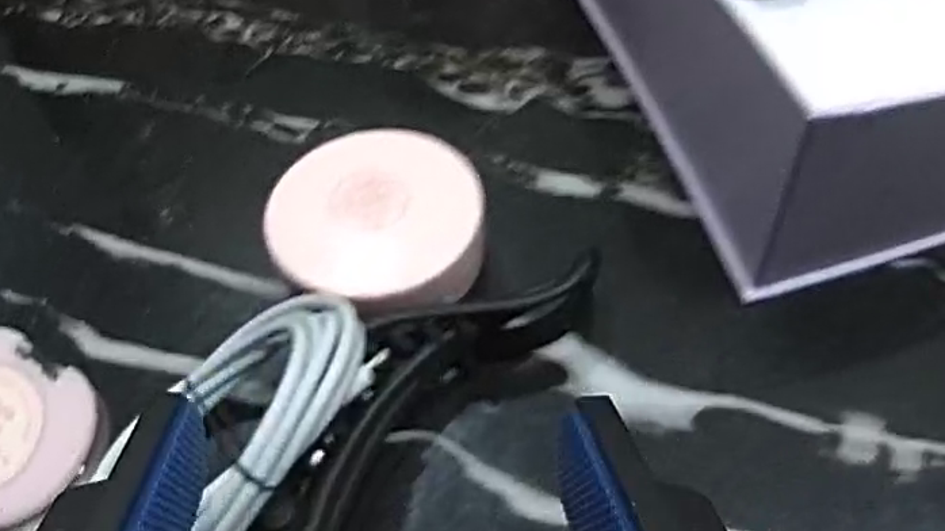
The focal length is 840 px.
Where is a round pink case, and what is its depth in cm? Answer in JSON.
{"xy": [379, 214], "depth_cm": 18.8}
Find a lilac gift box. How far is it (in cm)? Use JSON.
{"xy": [853, 111], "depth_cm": 14.2}
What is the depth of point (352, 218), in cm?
18.8
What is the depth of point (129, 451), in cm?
10.2
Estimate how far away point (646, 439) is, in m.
0.165
